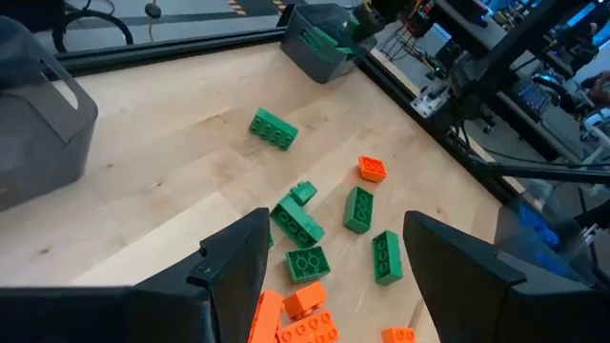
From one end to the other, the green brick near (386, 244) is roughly 2.7 inches.
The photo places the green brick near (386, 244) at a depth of 16.2 inches.
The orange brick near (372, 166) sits 20.0 inches from the camera.
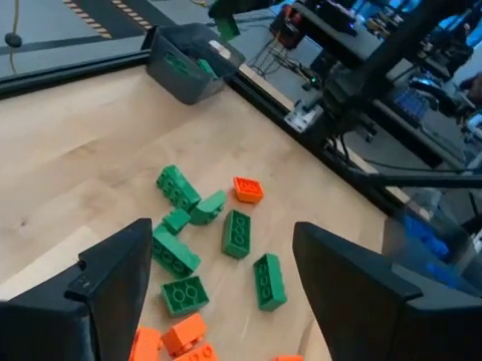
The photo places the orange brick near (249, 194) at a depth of 19.9 inches.
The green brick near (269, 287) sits 15.8 inches from the camera.
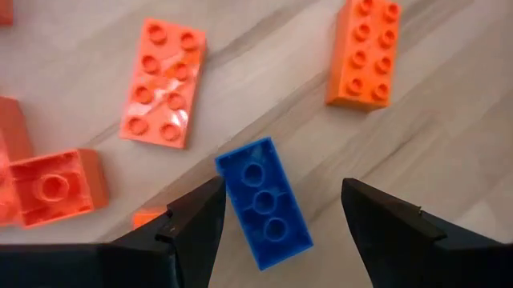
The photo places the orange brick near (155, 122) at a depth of 5.3 inches.
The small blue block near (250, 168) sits 5.5 inches from the camera.
